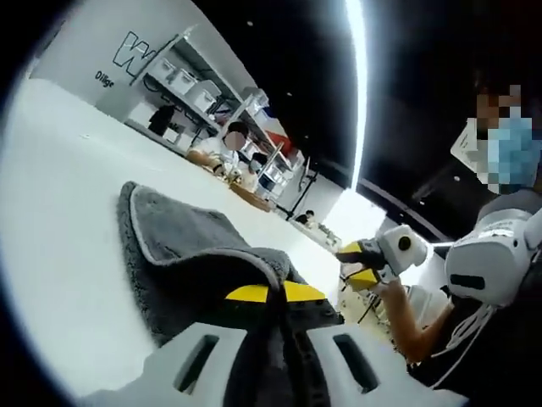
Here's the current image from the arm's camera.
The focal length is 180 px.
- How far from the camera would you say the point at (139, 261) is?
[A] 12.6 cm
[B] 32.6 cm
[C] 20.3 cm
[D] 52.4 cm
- A
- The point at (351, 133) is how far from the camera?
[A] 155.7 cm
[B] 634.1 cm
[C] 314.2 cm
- C
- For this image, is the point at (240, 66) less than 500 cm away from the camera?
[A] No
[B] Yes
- B
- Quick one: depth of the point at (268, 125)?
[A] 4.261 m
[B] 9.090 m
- A
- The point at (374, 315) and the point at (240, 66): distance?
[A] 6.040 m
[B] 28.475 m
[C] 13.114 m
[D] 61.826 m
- A
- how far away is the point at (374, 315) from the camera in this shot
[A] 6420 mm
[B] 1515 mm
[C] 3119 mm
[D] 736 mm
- C
